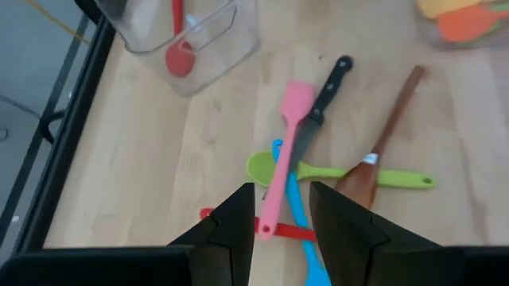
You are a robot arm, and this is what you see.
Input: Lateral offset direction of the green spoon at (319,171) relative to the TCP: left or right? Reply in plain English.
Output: The lateral correction needed for the green spoon at (319,171) is to the right.
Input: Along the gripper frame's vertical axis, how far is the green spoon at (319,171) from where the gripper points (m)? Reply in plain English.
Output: The up/down move of the end effector in its own frame that lines it up with the green spoon at (319,171) is 0.07 meters down.
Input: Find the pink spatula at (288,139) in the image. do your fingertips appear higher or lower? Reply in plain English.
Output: In the image, the fingertips appear lower than the pink spatula at (288,139).
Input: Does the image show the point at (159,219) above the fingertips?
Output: No.
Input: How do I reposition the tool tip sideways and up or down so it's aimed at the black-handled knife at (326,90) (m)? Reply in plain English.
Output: To center the black-handled knife at (326,90) on the tool axis, the gripper moves 0.07 meters to the right and 0.01 meters up.
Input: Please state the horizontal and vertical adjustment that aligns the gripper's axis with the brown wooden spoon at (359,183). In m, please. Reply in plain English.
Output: The sideways and vertical offset from the gripper's axis to the brown wooden spoon at (359,183) is 0.09 meters to the right and 0.07 meters down.
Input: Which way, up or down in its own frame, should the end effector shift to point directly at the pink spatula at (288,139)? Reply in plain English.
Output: For pointing at the pink spatula at (288,139), the required vertical shift in the tool frame is down.
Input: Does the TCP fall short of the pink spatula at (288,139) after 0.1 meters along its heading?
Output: yes
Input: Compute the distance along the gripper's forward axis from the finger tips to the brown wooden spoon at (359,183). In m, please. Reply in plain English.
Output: The brown wooden spoon at (359,183) lies ahead of the gripper tips, along the gripper axis, by 0.14 meters.
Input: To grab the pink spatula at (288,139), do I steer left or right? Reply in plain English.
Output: Compared with the jaws, the pink spatula at (288,139) is off to the right.
